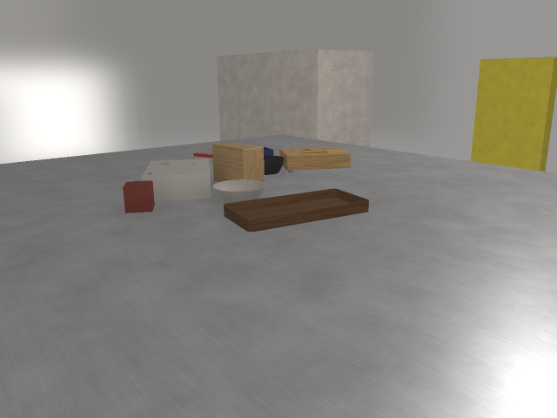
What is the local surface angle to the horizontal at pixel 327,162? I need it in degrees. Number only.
90
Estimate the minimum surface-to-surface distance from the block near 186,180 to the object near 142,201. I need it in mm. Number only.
24
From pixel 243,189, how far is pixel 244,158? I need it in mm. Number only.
81
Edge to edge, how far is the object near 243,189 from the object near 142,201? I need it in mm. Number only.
90
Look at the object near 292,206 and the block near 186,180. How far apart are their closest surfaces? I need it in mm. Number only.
100
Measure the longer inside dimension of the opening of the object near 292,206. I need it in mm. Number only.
189
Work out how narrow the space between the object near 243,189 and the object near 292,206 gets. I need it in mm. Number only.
13
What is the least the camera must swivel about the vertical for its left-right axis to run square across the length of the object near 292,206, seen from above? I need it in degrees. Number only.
62
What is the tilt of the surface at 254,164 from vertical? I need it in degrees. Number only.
0
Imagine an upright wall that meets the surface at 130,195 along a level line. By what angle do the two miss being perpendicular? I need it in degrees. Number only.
90
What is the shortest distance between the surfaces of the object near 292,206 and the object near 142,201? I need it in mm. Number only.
111
